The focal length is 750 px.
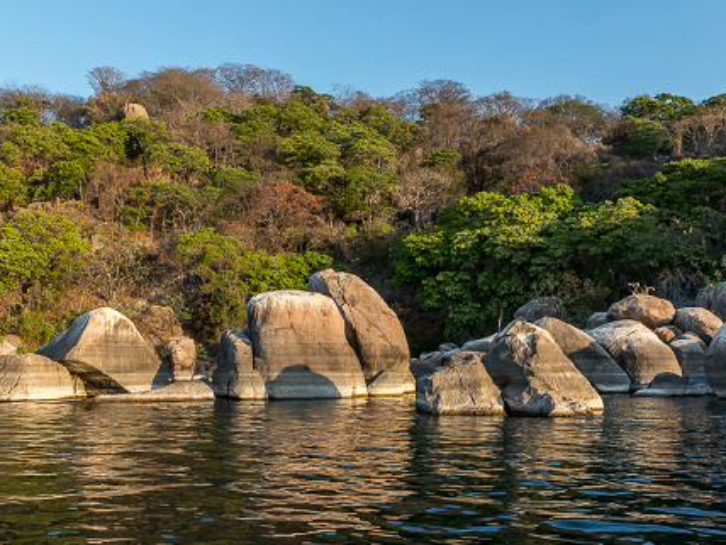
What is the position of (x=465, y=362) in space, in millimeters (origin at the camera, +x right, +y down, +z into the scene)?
(2317, 2040, 17154)

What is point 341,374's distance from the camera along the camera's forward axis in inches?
863

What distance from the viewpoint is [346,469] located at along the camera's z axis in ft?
30.8

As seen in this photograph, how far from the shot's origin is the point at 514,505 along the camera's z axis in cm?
743

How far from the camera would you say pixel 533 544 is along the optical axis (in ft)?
19.5

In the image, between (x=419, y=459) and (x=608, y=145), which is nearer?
(x=419, y=459)

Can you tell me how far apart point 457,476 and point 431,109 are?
5691 cm

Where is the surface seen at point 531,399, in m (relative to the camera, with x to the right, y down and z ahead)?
(3.54, 2.68, 15.99)

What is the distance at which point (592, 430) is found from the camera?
13622mm

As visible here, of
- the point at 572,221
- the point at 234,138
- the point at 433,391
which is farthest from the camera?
the point at 234,138

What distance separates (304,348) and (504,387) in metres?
6.62

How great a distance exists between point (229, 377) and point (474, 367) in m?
7.94

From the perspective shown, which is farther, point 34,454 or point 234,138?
point 234,138

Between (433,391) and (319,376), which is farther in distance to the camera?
(319,376)

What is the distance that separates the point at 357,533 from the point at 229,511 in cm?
141

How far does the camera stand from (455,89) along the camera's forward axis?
67.4 meters

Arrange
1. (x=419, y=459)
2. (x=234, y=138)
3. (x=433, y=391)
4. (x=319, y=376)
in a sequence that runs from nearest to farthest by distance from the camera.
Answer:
1. (x=419, y=459)
2. (x=433, y=391)
3. (x=319, y=376)
4. (x=234, y=138)

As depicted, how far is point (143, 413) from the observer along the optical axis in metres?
16.9

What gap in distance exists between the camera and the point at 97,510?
6953 mm

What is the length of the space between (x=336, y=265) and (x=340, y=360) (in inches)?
824

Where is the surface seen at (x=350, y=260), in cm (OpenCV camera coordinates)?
(-77, -70, 4414)

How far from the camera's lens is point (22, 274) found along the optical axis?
124ft

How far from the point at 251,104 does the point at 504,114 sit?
22.3m
